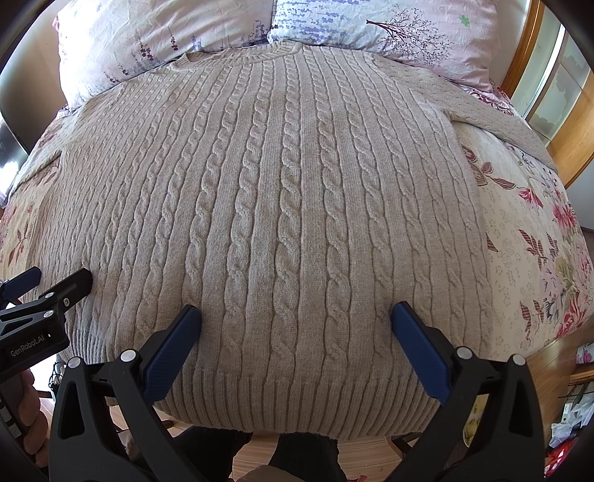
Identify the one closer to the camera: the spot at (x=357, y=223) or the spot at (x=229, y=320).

The spot at (x=229, y=320)

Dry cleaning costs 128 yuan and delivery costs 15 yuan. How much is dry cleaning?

Dry cleaning costs 128 yuan.

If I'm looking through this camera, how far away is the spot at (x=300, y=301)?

Approximately 107 mm

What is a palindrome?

It is a word or phrase that reads the same forwards and backwards.

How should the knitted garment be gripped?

Gently, without snagging or stretching the knit

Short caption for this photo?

Knitwear laid out by a gripper

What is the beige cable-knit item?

It is a sweater spread out flat.

